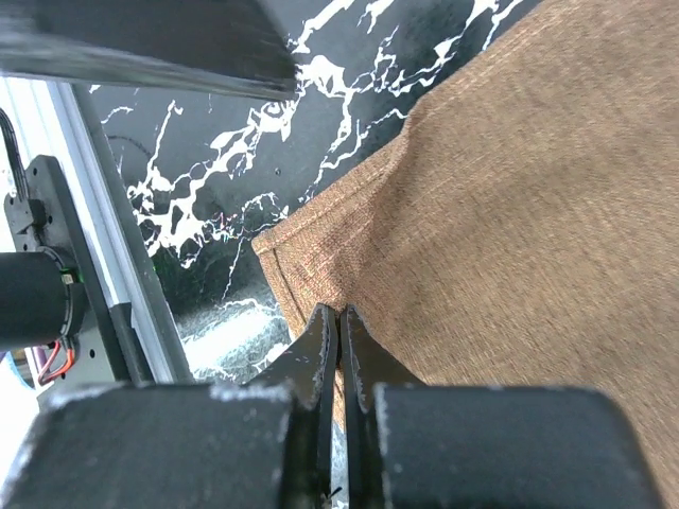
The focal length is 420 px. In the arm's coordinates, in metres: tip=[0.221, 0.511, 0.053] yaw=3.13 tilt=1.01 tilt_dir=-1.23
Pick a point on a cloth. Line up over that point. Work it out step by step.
Cloth: pixel (501, 246)
Where the gripper would land: (374, 307)
Offset right in the image ≈ 0.052 m
Offset up in the image ≈ 0.024 m
Image right, in the arm's axes = (cos(yaw), sin(yaw)) = (cos(3.13), sin(3.13)) = (-1.000, 0.012)
Image up, in the arm's axes = (-sin(yaw), cos(yaw)) = (-0.012, -1.000)
Move = offset right * image right + offset up * image up = 0.052 * (-1.000, 0.012) + 0.024 * (-0.012, -1.000) = (-0.052, -0.023) m
Target = tip + move = (0.221, 0.511) + (-0.052, -0.023) = (0.169, 0.488) m
Length of the move = sqrt((-0.052)^2 + (-0.023)^2) = 0.057 m
Lined up before the move (within 0.02 m)? 0.057 >= 0.02, so no
